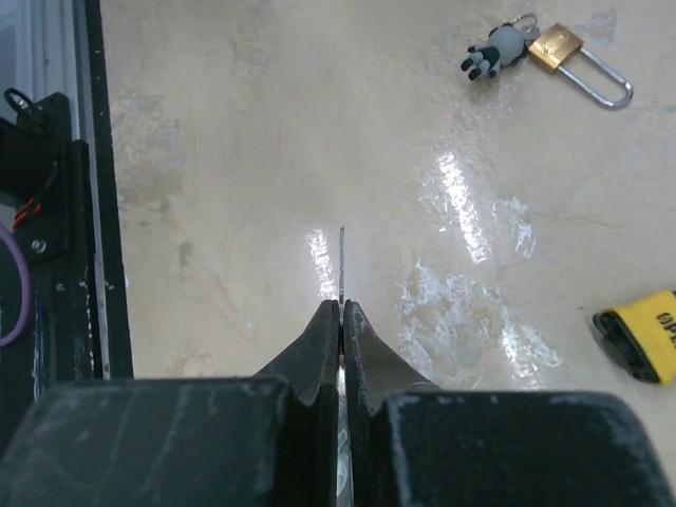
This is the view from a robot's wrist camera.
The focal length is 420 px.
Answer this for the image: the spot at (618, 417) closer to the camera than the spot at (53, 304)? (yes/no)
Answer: Yes
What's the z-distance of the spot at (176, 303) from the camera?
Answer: 36.9 centimeters
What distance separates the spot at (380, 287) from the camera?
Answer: 31.6 centimeters
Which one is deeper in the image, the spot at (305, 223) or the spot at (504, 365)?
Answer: The spot at (305, 223)
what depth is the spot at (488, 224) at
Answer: 30.3 centimeters
